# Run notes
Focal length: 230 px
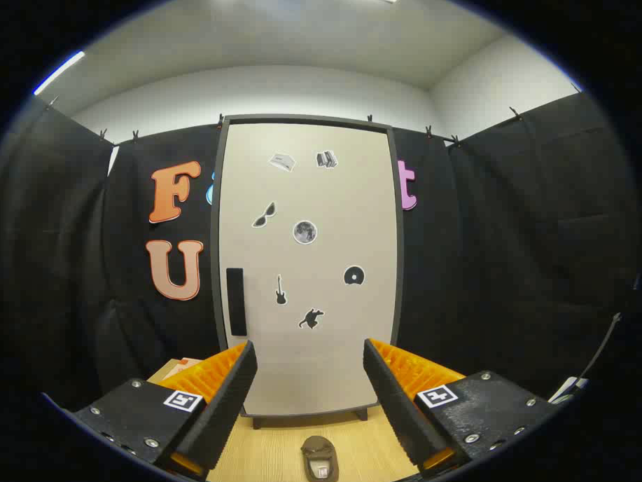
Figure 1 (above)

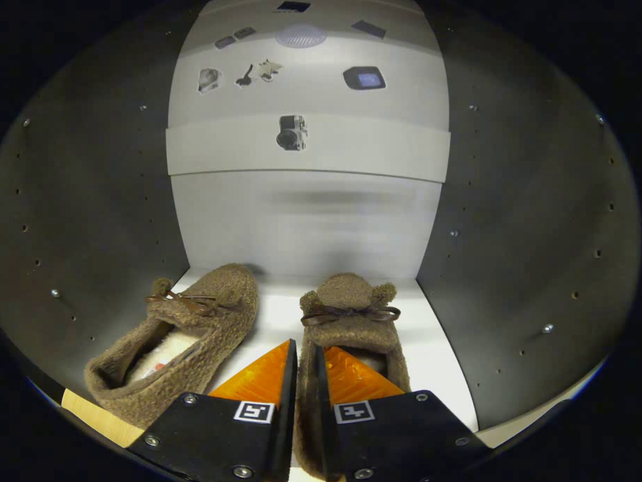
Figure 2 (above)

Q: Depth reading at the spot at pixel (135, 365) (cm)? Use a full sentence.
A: The spot at pixel (135, 365) appears at a camera distance of 10.1cm.
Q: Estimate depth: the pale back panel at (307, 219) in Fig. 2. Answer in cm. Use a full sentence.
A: Measured from the camera, the pale back panel at (307, 219) in Fig. 2 is 26.9cm away.
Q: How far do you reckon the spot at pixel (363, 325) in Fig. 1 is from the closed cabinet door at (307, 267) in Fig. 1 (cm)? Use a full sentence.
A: The straight-line distance between the spot at pixel (363, 325) in Fig. 1 and the closed cabinet door at (307, 267) in Fig. 1 is 17.6cm.
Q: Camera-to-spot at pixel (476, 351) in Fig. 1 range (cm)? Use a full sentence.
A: The camera's distance to the spot at pixel (476, 351) in Fig. 1 comes out to 85.9cm.
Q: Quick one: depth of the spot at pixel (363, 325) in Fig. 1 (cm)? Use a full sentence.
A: The camera is separated from the spot at pixel (363, 325) in Fig. 1 by 42.6cm.
